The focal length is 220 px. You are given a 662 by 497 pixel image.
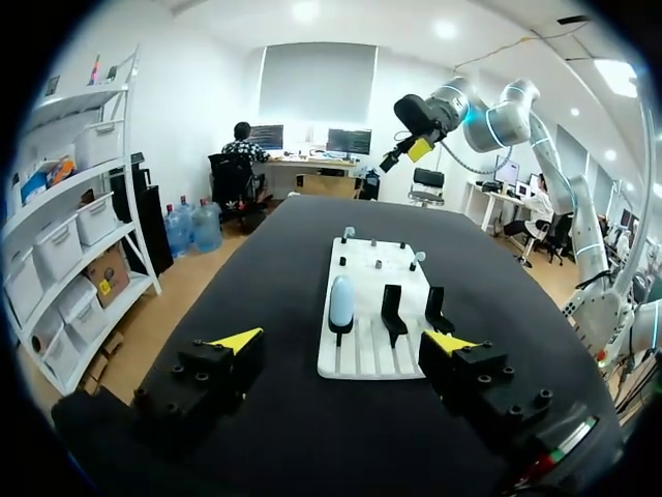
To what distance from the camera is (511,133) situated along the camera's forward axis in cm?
31.4

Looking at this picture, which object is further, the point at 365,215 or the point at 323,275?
the point at 365,215

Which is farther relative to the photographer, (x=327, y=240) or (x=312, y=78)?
(x=312, y=78)

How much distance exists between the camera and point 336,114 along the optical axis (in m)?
2.451

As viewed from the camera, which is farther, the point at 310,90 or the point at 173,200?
the point at 310,90

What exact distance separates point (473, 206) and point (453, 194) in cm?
33.9

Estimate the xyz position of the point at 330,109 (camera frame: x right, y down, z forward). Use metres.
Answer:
(-0.143, -1.882, 2.416)

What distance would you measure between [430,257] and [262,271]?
1.063 feet

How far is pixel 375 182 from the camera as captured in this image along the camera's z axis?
252.5 centimetres

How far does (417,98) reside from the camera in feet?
1.042

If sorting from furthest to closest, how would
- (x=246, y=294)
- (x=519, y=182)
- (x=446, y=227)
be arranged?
(x=519, y=182) > (x=446, y=227) > (x=246, y=294)

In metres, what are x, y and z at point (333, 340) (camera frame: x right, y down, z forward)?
(-0.008, 0.095, 0.224)

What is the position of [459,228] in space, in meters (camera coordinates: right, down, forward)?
(0.369, -0.076, 0.607)

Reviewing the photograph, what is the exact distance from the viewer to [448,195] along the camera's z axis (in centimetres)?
274.3

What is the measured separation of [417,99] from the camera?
317 mm

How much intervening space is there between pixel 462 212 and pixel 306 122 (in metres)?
2.514

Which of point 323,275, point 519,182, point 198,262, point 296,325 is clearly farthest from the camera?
point 519,182

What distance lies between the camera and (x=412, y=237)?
1.639 ft

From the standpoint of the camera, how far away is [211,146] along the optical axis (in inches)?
79.92

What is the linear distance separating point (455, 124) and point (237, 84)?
3097 millimetres

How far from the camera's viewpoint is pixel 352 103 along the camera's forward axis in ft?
7.775

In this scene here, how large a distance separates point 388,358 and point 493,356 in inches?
6.34

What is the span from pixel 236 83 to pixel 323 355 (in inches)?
130.62
